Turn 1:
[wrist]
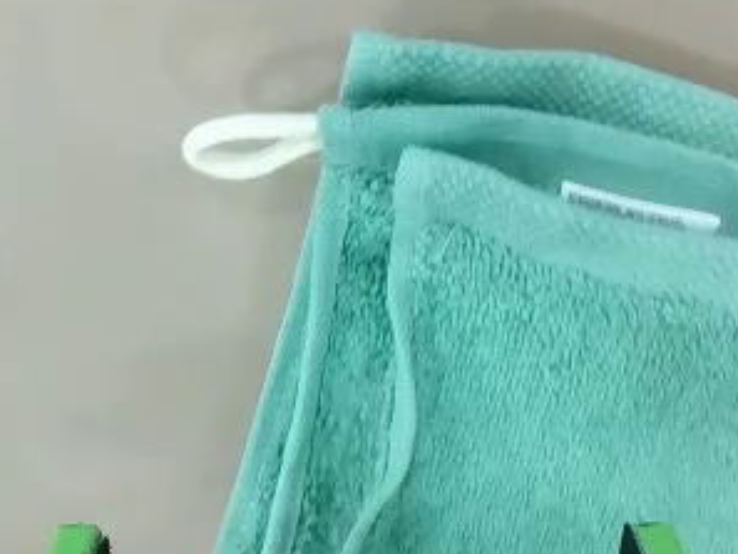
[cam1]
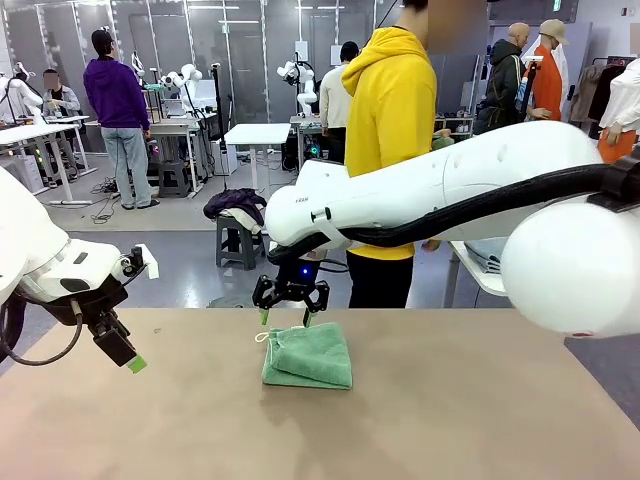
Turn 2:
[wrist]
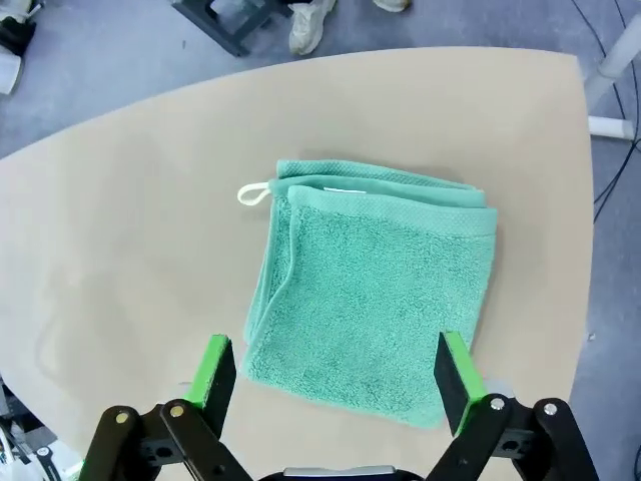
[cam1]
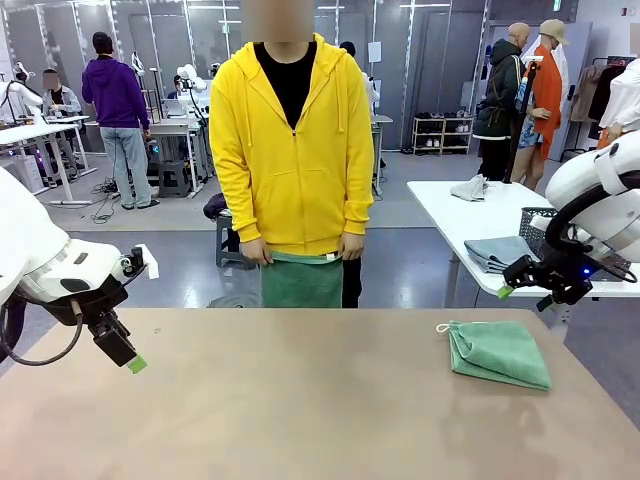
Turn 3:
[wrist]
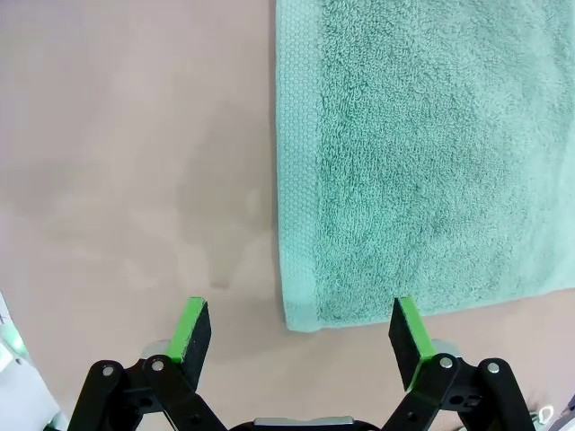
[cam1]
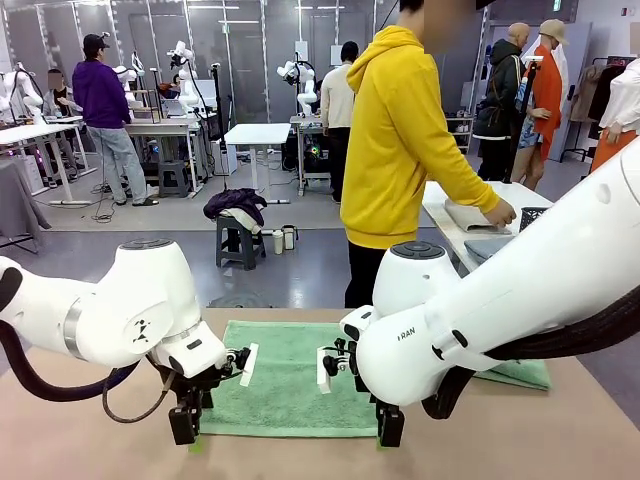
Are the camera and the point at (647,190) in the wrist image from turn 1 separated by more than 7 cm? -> Yes
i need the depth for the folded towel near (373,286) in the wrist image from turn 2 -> 26 cm
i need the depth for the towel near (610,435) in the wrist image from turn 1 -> 19 cm
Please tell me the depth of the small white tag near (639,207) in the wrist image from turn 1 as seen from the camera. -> 17 cm
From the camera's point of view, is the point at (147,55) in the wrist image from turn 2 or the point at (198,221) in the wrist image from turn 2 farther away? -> The point at (147,55) in the wrist image from turn 2
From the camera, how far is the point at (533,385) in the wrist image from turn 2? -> 24 cm
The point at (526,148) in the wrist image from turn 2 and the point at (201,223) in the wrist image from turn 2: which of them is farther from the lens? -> The point at (201,223) in the wrist image from turn 2
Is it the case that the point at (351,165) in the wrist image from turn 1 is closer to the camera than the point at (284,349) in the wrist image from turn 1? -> Yes
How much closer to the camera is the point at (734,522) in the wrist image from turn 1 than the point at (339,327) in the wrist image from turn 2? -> 7 cm
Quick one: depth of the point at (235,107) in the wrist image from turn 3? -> 13 cm
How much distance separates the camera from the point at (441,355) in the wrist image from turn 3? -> 9 cm
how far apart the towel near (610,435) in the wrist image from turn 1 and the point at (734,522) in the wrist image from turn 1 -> 4 cm
